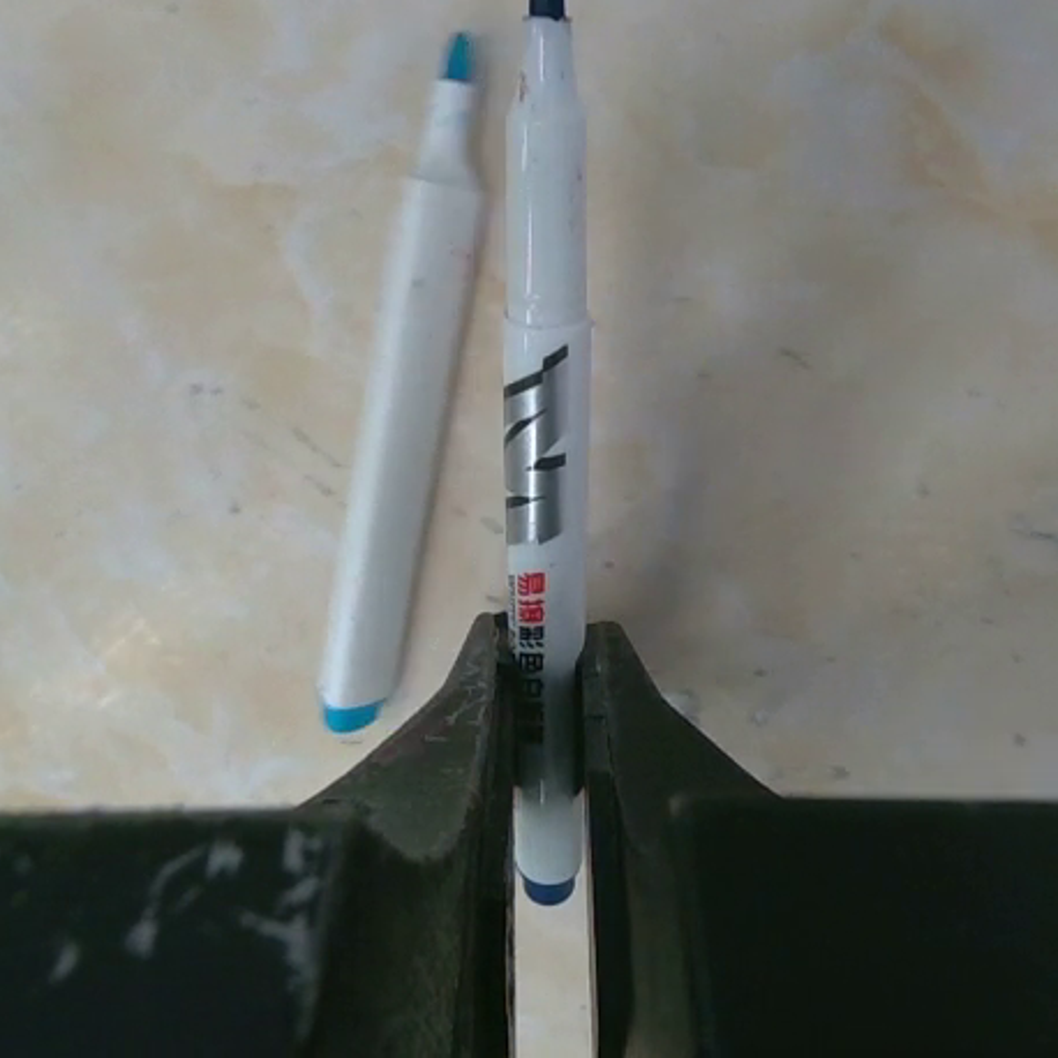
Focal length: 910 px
Give an estimate of the overall length of the white pen seen at (430, 266).
[a] 4.3 inches [b] 6.7 inches [c] 2.7 inches
[a]
Estimate the white pen seen at (430, 266)'s real width, not how big it looks in the image.
0.5 inches
